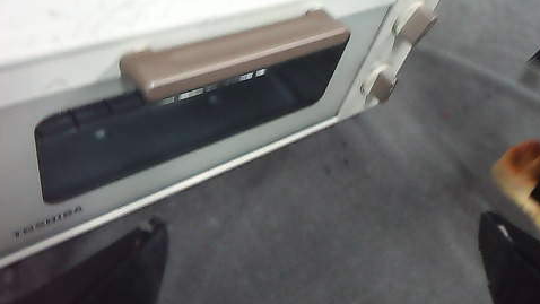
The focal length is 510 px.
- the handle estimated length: 0.135 m
